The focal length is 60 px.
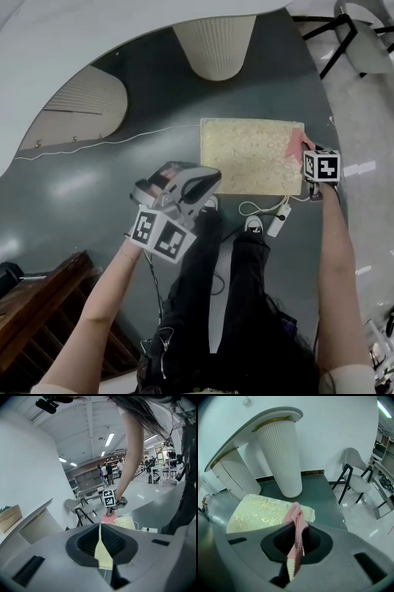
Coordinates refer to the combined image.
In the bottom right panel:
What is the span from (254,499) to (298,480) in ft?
1.42

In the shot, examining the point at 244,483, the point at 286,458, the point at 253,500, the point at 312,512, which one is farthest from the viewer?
the point at 244,483

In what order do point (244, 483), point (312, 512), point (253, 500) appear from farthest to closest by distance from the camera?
1. point (244, 483)
2. point (253, 500)
3. point (312, 512)

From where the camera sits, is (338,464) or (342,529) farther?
(338,464)

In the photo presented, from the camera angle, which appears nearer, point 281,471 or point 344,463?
point 281,471

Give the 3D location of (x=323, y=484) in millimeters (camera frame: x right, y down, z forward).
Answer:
(406, -138, 797)

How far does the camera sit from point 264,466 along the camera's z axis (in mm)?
852

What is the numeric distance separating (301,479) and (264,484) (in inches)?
28.32

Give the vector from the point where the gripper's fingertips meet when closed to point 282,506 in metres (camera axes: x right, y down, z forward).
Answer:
(-0.039, -0.009, 0.073)

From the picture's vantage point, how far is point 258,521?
0.16m

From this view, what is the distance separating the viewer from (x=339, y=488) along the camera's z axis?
3.559ft

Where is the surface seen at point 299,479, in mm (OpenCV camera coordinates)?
(37, -153, 583)

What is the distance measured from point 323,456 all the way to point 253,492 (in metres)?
1.18

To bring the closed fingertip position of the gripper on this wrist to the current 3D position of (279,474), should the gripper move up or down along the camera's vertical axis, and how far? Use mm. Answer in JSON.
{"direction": "up", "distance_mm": 214}

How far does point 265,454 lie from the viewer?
0.34 m

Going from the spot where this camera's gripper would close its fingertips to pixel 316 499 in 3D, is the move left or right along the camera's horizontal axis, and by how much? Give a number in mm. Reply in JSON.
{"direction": "right", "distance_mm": 251}

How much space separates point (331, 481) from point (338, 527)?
938mm

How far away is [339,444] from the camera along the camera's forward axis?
533mm

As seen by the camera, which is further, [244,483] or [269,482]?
[269,482]

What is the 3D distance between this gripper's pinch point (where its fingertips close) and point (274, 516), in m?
0.09

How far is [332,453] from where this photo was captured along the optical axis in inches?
25.74

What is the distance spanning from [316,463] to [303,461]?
0.21 meters

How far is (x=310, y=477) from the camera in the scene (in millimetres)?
929

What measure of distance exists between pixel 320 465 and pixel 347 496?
2.786ft

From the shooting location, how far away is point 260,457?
2.355 ft

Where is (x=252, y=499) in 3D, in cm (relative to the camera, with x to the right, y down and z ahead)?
(-19.2, 2.7, 22.3)

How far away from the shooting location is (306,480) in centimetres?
90.7
